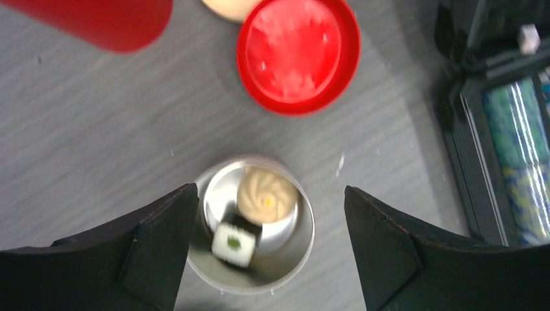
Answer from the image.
What's the sideways correction so the jaws line up with the poker case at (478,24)? Tell me briefly.
=> About 153 mm to the right, I think.
How much space is there between your fingertips and the food at (268,192)? Tell me briefly.
=> roughly 108 mm
To grab the red cup at (298,43), do I steer left or right? Tell me briefly.
=> Right, judging by the image.
How far must the jaws travel forward to reach the level of the red cup at (298,43)? Tell me briefly.
=> Estimated 165 mm.
find the forward offset of the poker case from the fingertips along the tool axis
Tell me briefly.
=> The poker case: 124 mm.
